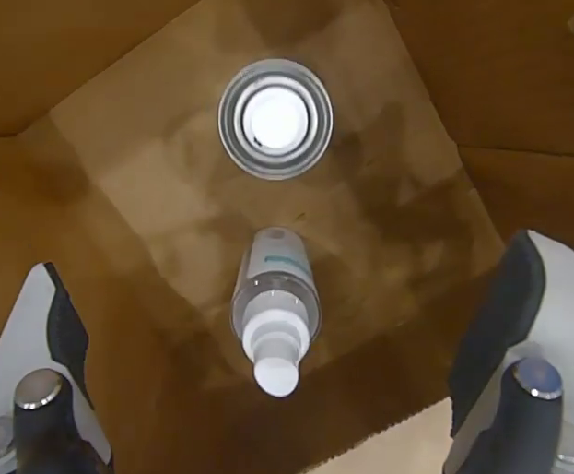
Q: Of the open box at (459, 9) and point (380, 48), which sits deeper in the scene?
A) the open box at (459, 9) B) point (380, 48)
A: B
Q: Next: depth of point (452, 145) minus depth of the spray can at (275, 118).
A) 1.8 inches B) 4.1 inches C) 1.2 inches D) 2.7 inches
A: B
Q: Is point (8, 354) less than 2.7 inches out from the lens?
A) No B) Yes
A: A
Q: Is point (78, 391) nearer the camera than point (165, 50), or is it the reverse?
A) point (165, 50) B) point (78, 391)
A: B
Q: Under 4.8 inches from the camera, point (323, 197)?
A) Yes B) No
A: B
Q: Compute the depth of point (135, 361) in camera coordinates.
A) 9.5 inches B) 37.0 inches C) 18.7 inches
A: A
